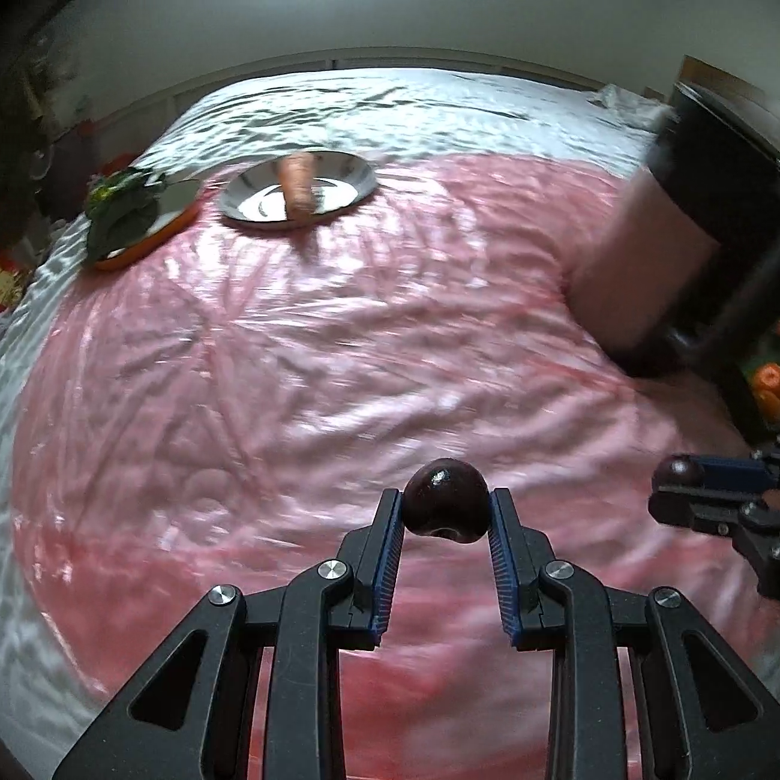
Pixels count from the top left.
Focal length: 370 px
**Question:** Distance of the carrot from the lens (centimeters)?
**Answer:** 29.2 cm

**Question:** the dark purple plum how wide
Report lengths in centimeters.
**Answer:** 2.7 cm

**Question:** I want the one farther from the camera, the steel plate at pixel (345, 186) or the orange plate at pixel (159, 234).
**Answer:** the steel plate

